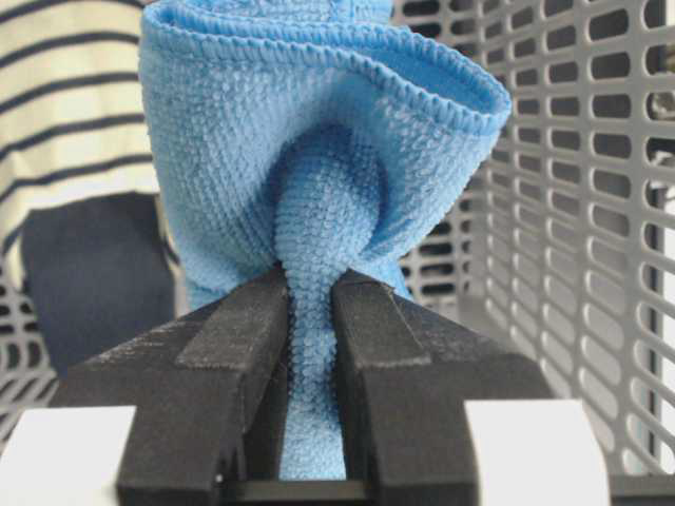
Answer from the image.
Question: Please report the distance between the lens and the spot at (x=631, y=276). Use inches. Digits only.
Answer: 10.1

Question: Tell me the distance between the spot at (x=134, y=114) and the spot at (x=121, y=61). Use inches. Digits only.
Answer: 0.9

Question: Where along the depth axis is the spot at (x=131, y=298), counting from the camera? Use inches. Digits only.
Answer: 13.2

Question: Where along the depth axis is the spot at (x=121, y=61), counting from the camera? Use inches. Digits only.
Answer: 11.6

